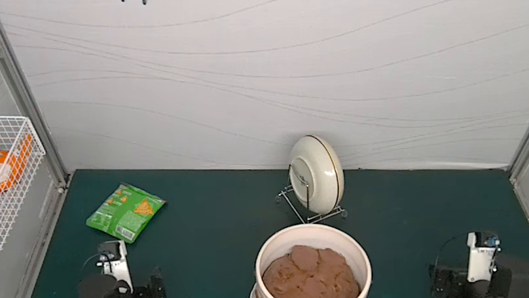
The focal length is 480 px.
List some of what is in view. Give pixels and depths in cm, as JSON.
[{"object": "white ceramic pot with mud", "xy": [311, 290], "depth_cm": 89.0}, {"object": "cream plate on rack", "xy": [316, 178], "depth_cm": 101.2}, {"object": "green snack packet", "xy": [126, 213], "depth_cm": 111.5}]
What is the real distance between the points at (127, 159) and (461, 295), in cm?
85.3
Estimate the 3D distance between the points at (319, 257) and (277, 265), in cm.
8.3
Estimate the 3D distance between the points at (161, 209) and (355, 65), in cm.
55.2
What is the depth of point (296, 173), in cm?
107.1
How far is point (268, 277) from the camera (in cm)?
90.9
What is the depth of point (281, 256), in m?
0.94
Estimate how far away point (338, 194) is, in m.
1.01
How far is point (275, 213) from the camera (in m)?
1.16
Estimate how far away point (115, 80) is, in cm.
106.7
